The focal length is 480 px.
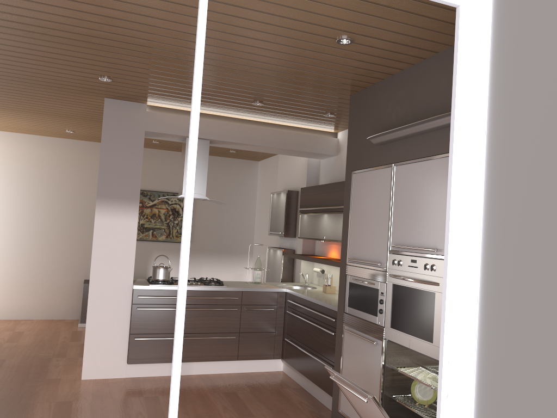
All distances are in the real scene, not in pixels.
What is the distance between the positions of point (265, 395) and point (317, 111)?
2722 mm

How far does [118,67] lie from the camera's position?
3.74 metres

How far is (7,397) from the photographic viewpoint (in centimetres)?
400

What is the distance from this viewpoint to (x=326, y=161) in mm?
5810

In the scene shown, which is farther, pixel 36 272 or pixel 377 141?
pixel 36 272

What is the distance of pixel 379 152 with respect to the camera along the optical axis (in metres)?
3.59

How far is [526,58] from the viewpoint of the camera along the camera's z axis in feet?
6.57

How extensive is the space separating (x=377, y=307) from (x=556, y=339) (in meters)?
1.51

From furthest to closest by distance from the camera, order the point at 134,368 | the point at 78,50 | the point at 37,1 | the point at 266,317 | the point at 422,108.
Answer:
the point at 266,317 > the point at 134,368 > the point at 78,50 > the point at 422,108 > the point at 37,1

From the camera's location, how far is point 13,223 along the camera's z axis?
699 cm

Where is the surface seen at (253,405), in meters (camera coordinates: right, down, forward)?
(-0.22, 1.70, 4.19)

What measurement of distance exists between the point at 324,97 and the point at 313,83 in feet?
1.30

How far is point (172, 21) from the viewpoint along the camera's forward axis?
2822 mm

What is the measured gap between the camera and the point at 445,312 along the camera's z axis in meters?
1.91

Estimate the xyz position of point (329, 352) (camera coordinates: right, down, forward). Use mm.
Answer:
(440, 1241, 4176)

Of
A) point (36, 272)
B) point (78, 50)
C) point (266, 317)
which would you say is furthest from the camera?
point (36, 272)

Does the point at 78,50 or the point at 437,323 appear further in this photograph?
the point at 78,50

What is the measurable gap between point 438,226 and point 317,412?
2112 mm

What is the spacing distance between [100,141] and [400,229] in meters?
5.50

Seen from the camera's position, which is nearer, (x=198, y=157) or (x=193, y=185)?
(x=193, y=185)

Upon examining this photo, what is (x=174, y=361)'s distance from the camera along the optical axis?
1505mm

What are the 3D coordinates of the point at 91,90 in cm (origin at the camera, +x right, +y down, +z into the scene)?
(-172, -109, 445)

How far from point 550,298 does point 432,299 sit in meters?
0.92
